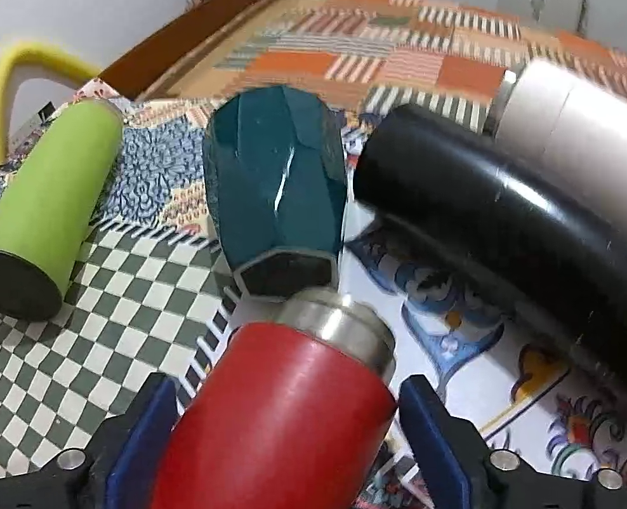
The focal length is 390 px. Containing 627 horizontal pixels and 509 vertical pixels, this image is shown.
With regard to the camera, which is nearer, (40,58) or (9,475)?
(9,475)

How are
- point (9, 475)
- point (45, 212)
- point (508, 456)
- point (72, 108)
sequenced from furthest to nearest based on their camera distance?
point (72, 108), point (45, 212), point (9, 475), point (508, 456)

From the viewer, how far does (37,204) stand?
0.580 feet

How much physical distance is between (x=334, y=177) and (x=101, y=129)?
0.624 ft

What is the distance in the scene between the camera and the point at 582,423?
0.431ft

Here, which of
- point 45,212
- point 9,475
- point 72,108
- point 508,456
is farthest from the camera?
point 72,108

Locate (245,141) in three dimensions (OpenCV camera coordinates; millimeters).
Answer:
(-28, -49, 163)

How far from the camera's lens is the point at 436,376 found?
154 mm

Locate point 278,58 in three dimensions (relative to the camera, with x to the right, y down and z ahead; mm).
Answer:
(-68, -428, 779)

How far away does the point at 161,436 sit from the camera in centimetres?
8.8

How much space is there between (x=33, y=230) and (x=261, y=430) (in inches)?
6.56

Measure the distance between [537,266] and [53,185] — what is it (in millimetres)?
248

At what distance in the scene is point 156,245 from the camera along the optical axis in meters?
0.220

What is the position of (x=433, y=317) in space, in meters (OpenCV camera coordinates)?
(0.055, 0.028, 0.172)

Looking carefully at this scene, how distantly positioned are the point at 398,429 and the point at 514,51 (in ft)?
3.099

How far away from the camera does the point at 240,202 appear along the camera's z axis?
0.507 feet

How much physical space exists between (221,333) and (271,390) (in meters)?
0.090

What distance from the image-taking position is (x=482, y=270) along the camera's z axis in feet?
0.484

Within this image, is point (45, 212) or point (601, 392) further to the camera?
point (45, 212)

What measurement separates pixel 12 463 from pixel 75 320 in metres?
0.091

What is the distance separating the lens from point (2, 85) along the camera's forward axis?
2.800 ft

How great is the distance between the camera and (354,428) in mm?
94
